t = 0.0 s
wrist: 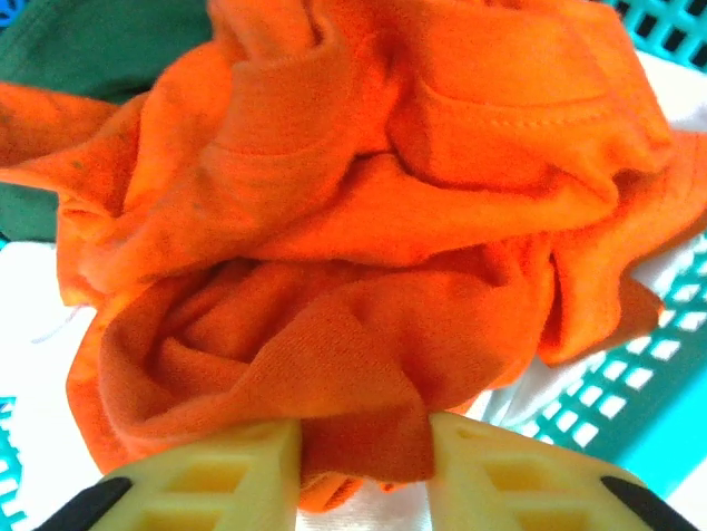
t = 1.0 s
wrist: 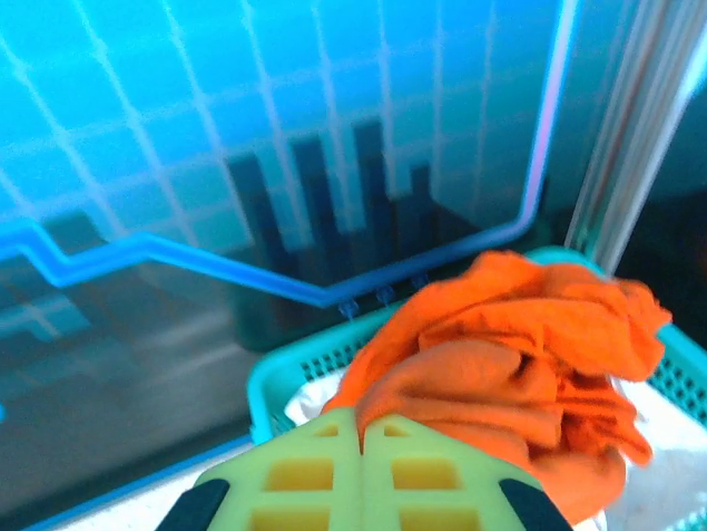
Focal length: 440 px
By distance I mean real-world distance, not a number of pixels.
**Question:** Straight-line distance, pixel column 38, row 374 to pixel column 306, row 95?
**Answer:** 28 cm

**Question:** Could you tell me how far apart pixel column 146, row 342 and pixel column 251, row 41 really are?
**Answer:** 23 cm

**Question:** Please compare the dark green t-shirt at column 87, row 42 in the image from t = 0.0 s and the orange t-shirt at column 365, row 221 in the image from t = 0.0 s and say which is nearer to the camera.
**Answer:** the orange t-shirt

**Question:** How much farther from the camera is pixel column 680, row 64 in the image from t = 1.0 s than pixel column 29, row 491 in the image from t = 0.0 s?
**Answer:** 12 cm

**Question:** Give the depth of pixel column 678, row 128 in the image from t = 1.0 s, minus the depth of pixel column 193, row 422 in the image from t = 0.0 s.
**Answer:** 26 cm

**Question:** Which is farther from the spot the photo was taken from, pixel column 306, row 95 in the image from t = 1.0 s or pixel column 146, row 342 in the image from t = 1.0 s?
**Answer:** pixel column 146, row 342 in the image from t = 1.0 s

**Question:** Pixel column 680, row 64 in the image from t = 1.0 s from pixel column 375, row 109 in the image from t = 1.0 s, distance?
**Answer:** 23 cm

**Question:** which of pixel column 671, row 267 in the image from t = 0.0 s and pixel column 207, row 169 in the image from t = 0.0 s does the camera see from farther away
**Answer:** pixel column 671, row 267 in the image from t = 0.0 s

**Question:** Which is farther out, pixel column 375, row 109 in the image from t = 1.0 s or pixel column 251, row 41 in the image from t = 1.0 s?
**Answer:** pixel column 375, row 109 in the image from t = 1.0 s

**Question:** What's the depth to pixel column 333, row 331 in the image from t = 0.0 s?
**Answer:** 9 cm

